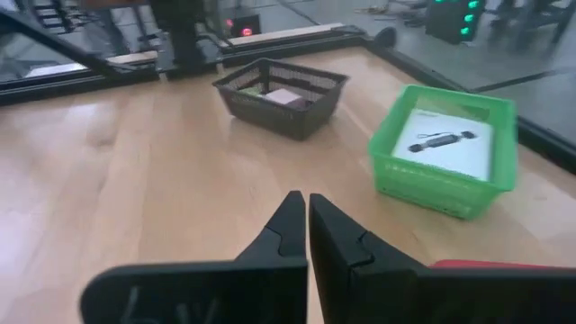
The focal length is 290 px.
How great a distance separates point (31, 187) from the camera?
0.335 metres

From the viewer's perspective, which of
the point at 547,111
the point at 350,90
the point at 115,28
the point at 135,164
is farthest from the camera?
the point at 547,111

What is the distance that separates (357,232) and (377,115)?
14.58 inches

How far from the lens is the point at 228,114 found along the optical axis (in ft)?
1.455

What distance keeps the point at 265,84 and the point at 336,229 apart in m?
0.418

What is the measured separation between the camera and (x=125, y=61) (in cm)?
61.5

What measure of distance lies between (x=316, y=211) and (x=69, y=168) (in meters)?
0.388

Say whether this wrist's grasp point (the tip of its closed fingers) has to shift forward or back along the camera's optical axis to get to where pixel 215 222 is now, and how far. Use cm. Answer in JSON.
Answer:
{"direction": "forward", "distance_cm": 17.3}

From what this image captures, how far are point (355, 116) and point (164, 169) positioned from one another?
26.5 cm

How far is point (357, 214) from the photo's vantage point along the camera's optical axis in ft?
0.926

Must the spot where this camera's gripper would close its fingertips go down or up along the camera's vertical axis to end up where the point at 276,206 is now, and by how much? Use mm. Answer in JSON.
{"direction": "down", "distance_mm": 27}

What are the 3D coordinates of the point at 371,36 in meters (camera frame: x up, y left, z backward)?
(0.266, -0.180, -0.620)

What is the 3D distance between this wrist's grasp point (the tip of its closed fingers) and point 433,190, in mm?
193

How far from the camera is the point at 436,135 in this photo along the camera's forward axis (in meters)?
0.312

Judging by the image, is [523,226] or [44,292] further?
[523,226]

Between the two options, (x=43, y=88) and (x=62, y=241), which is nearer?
(x=62, y=241)

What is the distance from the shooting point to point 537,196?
0.286 m

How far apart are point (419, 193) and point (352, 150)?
106 mm

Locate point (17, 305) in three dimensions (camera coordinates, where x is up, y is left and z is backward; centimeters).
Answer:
(-11.2, 20.9, -22.7)

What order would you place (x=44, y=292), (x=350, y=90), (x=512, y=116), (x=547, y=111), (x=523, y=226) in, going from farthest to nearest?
(x=547, y=111) → (x=350, y=90) → (x=512, y=116) → (x=523, y=226) → (x=44, y=292)

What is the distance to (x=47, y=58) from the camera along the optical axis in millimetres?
2825

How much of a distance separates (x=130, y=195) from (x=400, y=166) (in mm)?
279

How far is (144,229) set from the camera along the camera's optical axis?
0.919ft

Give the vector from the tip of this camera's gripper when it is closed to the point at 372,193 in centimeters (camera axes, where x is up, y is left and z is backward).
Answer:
(-1.4, -7.8, -19.4)

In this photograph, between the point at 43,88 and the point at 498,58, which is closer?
the point at 43,88

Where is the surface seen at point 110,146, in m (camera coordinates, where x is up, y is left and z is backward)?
(0.021, 0.238, -0.392)

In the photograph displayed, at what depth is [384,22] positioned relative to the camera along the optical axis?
3697 millimetres
